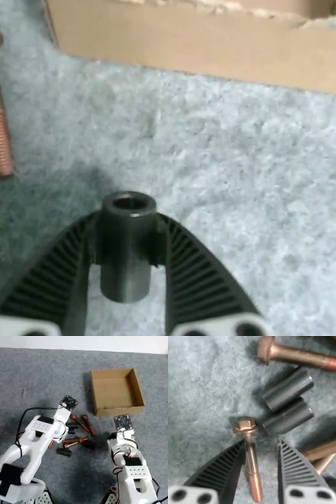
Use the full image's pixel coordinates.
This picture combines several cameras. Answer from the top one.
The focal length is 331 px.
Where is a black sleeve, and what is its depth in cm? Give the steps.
Position in the image: (125, 258)
Opposite edges: (128, 191), (128, 302)
Size in pixels = 302 - 191 = 111 px
Real size ≈ 3.8 cm
Depth = focal length · real size / size in pixels = 331 · 3.8 / 111 = 11.3 cm
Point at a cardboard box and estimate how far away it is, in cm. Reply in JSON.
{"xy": [195, 45], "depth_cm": 13.9}
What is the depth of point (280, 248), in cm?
14.4
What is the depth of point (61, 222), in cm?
13.9
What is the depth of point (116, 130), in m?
0.15
